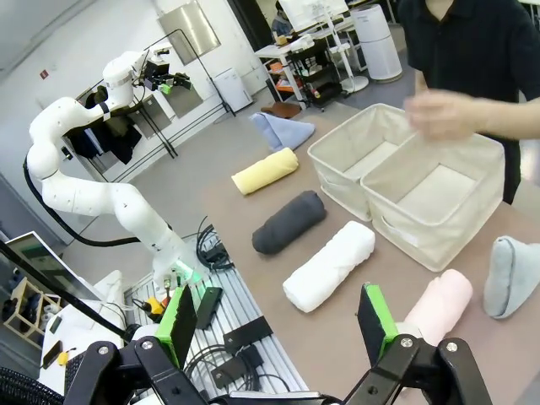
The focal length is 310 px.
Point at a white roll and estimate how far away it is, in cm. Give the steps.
Location: (329, 266)
Opposite edges: (292, 303), (367, 228)
Apparent size = √((367 - 292)² + (303 - 228)²) = 106 px
Real size ≈ 22.0 cm
Depth = focal length · real size / apparent size = 310 · 22.0 / 106 = 64.3 cm
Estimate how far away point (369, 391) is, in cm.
7.3
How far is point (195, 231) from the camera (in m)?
2.495
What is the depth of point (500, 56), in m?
0.478
